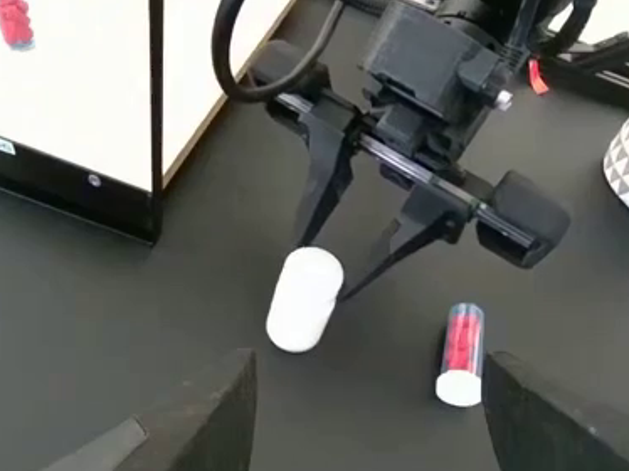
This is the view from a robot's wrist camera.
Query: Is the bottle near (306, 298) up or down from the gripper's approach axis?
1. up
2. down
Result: 2. down
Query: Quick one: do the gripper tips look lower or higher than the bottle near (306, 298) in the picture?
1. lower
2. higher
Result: 1. lower
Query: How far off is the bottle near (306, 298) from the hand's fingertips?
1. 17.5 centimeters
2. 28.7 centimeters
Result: 1. 17.5 centimeters
